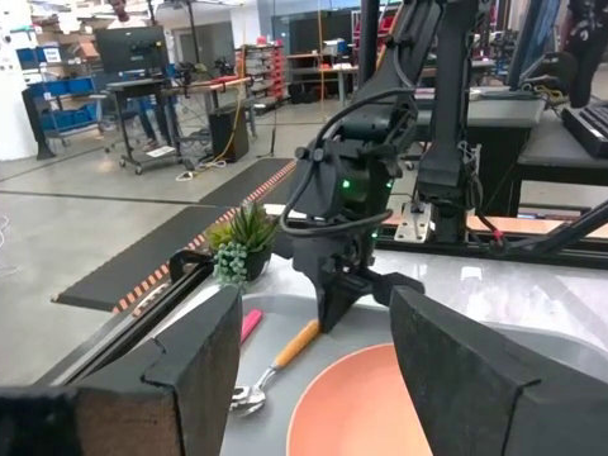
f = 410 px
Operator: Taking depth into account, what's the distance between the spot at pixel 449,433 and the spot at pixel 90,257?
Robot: Roughly 3.49 metres in a straight line.
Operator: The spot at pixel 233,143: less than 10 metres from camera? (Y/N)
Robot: Y
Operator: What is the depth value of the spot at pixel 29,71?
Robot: Estimated at 5.27 metres.
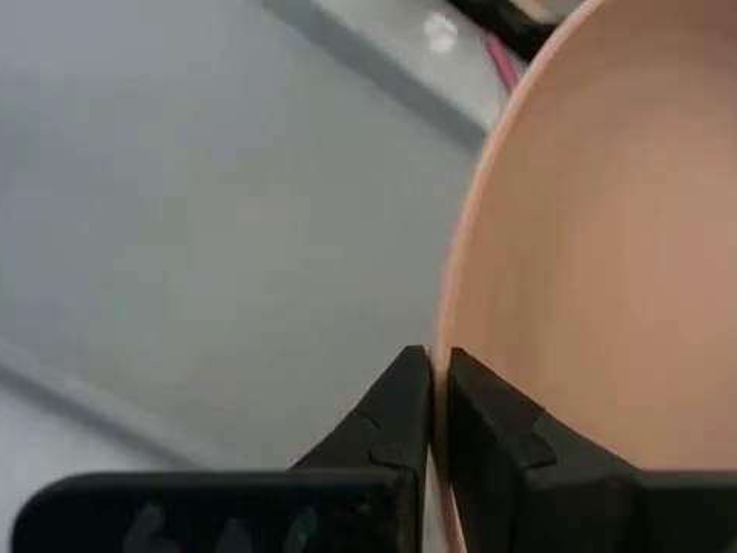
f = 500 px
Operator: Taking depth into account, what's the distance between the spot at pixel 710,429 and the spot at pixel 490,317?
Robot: Roughly 0.09 metres in a straight line.
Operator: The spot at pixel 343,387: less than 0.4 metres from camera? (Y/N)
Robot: Y
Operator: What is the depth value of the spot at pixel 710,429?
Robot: Estimated at 0.15 metres.
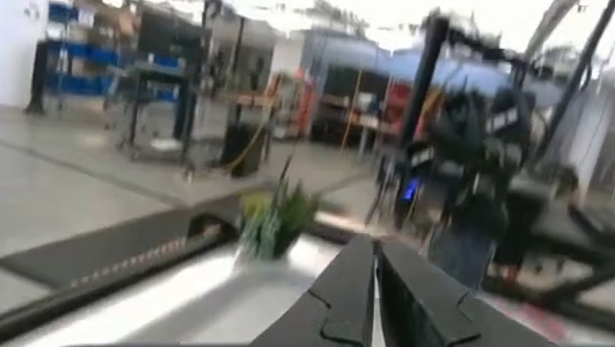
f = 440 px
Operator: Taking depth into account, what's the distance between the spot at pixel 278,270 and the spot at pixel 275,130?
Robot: Roughly 5.33 metres in a straight line.
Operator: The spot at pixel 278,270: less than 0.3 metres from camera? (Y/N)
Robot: N
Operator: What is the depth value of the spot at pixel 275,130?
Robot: Estimated at 5.92 metres.
